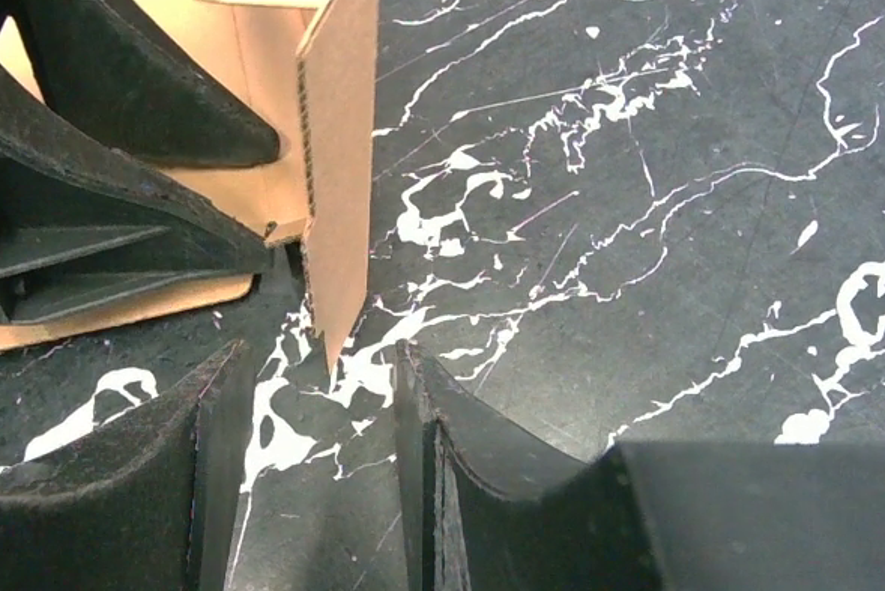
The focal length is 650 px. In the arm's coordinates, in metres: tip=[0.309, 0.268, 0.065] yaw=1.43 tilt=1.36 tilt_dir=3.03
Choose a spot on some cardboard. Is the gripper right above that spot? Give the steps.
Cardboard: pixel (274, 50)
Spot straight below the gripper: (351, 416)
Error right in the picture: about -0.028 m
Error up in the picture: about 0.147 m
Picture right, in the arm's axes = (cos(yaw), sin(yaw)) = (cos(1.43), sin(1.43)) = (0.140, 0.990)
Picture up, in the arm's axes = (-sin(yaw), cos(yaw)) = (-0.990, 0.140)
Move = error right * picture right + error up * picture up = -0.028 * (0.140, 0.990) + 0.147 * (-0.990, 0.140) = (-0.149, -0.007) m
Target = tip + move = (0.309, 0.268) + (-0.149, -0.007) = (0.160, 0.261) m
Length of the move = sqrt((-0.149)^2 + (-0.007)^2) = 0.149 m
Lined up (within 0.02 m)? 0.149 >= 0.02, so no
